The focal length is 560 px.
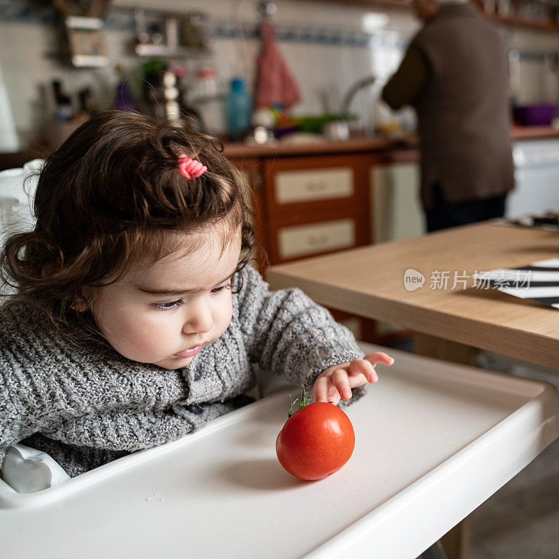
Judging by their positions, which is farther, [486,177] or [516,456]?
[486,177]

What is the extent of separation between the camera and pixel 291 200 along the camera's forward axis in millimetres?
2305

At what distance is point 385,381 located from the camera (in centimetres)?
71

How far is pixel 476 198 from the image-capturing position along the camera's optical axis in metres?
2.27

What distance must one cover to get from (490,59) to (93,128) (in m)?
2.03

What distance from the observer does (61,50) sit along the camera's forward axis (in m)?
2.36

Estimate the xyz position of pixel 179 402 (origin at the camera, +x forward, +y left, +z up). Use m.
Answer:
(0.69, 0.13, -0.15)

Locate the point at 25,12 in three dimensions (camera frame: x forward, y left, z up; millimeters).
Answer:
(2256, 1032, 1086)

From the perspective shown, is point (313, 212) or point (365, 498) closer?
point (365, 498)

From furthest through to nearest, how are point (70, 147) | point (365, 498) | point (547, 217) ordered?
1. point (547, 217)
2. point (70, 147)
3. point (365, 498)

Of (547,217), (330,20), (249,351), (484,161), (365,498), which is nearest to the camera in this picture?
(365,498)

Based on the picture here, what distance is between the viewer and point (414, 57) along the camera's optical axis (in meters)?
2.14

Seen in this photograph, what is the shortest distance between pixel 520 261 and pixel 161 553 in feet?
2.29

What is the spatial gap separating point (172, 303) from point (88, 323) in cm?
11

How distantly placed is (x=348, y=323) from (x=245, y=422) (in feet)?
6.12

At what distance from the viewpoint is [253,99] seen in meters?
2.90

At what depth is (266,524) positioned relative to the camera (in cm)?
46

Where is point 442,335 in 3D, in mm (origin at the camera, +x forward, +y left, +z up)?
(670, -197, -67)

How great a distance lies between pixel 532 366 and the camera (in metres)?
0.94

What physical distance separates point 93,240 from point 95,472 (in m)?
0.23

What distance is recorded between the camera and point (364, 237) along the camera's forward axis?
8.45ft

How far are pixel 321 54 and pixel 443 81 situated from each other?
1.19m

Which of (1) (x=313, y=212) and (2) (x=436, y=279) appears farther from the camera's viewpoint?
(1) (x=313, y=212)
